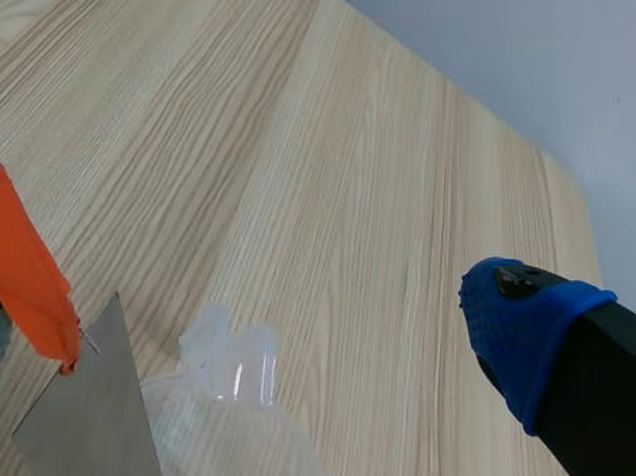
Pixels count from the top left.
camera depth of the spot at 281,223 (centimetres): 37.6
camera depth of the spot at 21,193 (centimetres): 28.2
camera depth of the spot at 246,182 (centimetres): 37.7
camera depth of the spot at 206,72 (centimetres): 41.5
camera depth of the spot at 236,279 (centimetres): 33.0
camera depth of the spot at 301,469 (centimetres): 28.7
